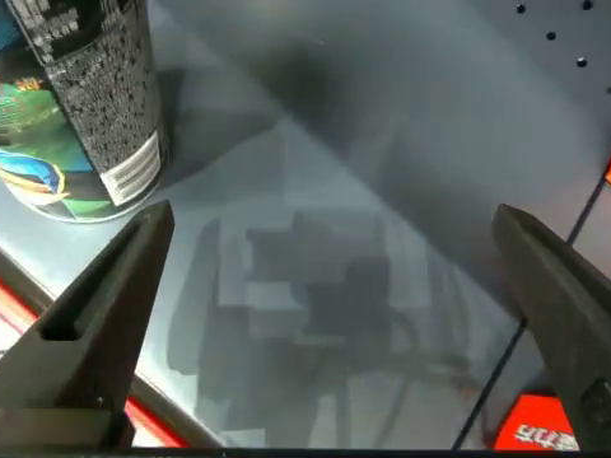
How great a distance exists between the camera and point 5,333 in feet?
0.60

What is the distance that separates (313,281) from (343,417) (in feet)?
0.21

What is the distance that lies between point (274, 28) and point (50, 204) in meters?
0.17

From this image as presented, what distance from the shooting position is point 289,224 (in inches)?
8.56

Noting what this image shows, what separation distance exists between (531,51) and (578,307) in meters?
0.24

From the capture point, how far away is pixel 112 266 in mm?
93

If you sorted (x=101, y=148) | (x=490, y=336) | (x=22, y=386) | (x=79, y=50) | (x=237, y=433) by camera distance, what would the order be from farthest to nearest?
(x=490, y=336), (x=237, y=433), (x=101, y=148), (x=79, y=50), (x=22, y=386)

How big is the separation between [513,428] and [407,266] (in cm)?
9.7

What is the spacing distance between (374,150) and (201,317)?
13.5cm

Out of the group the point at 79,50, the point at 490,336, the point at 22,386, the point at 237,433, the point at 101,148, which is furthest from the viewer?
the point at 490,336

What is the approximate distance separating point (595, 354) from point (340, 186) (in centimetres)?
16.6

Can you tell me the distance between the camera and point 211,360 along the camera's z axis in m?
0.19

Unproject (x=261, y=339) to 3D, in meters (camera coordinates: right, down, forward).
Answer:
(-0.021, 0.052, 0.196)

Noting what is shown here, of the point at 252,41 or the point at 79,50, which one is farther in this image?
the point at 252,41

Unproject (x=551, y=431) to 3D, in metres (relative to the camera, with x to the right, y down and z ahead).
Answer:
(0.117, 0.096, 0.196)

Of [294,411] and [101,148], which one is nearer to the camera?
[101,148]

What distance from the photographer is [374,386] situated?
0.20 meters

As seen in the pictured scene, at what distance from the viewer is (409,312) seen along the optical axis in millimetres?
220

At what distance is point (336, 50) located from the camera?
0.26m

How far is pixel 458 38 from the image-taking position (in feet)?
0.92

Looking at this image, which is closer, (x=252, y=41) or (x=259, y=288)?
(x=259, y=288)

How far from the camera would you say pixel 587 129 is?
0.891 feet

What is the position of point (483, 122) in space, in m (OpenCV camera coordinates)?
(0.117, -0.070, 0.274)
